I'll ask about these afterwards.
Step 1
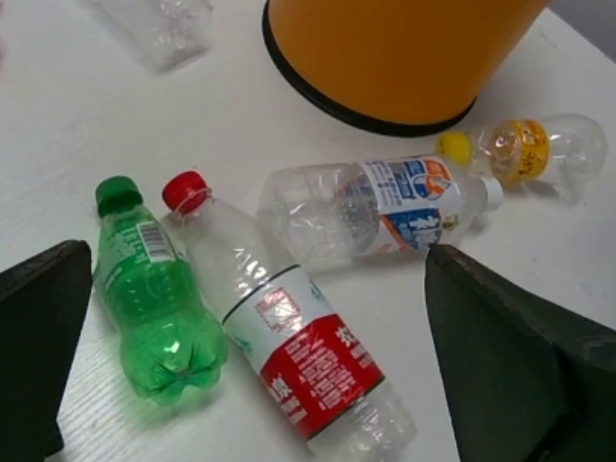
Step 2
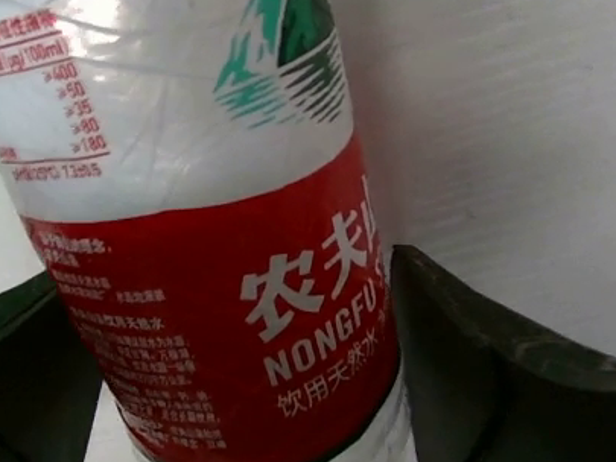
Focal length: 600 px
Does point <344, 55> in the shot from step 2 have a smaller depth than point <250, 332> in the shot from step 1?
yes
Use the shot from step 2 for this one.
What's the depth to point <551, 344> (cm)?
8.7 centimeters
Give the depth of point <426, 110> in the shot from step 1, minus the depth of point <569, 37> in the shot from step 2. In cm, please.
40.7 centimeters
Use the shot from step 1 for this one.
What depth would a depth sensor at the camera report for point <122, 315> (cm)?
34.8 centimeters
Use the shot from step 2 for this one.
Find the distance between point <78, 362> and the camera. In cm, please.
11.9 centimeters
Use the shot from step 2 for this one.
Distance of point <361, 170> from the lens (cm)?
10.1 centimeters
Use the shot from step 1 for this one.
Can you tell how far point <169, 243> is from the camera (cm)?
37.2 centimeters
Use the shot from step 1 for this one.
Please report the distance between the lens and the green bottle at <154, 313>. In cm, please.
34.5 centimeters
